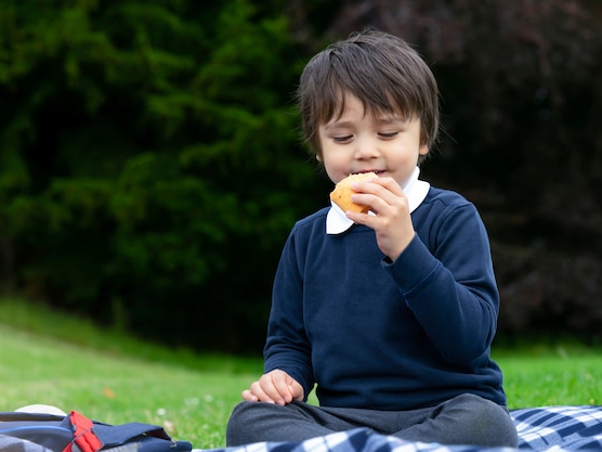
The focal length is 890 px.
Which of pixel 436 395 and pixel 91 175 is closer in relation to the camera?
pixel 436 395

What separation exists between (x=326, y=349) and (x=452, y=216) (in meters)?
0.57

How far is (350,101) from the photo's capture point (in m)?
2.75

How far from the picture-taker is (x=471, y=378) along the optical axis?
267 centimetres

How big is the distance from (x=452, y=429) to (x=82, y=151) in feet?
42.1

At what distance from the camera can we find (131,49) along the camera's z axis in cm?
1425

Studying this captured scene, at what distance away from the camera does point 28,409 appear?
122 inches

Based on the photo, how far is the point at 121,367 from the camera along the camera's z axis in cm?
1134

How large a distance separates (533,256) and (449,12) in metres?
3.78

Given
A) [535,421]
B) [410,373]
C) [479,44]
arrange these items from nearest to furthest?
[410,373]
[535,421]
[479,44]

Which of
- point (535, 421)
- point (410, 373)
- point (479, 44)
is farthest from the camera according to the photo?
point (479, 44)

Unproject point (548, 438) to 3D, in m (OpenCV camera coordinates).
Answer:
(0.84, 0.72, 3.02)

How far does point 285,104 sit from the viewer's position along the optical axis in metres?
13.8

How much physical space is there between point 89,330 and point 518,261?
22.2 feet

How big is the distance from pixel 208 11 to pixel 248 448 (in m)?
13.1

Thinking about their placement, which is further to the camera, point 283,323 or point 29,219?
point 29,219

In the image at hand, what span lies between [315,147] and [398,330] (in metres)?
0.75

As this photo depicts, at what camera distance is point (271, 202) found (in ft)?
43.9

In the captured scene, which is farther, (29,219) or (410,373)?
(29,219)

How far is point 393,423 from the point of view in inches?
104

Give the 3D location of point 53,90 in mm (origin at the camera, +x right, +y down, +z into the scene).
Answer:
(-4046, -2213, 14482)

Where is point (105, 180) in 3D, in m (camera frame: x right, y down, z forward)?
(-3.02, -0.70, 13.70)

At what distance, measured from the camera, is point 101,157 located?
46.9ft
